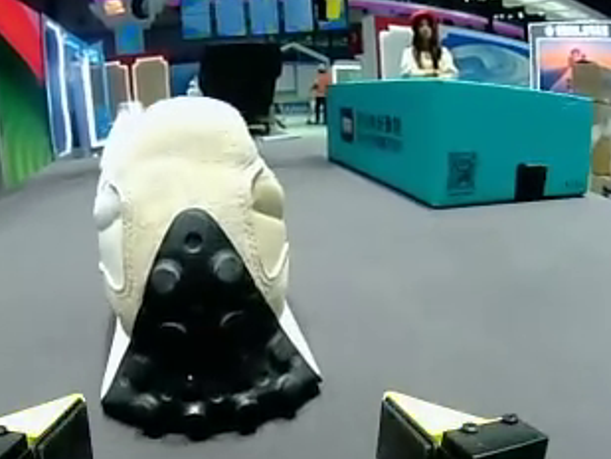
The surface at (540,339) and the surface at (542,275) sit about 9cm from each other.
The surface at (465,173) and the surface at (50,76) sit about 627cm from each other.
The surface at (10,382) and the surface at (289,8) sit about 719cm from each other.
For the surface at (465,173) versus the surface at (542,275), the deeper object is the surface at (465,173).
Relative to the camera, the surface at (540,339) sits at a depth of 21cm.
When the surface at (10,382) and the surface at (289,8) are compared by distance to the camera, the closer is the surface at (10,382).
The front-to-back separation from the surface at (451,90) back to the surface at (50,76) is 454cm.
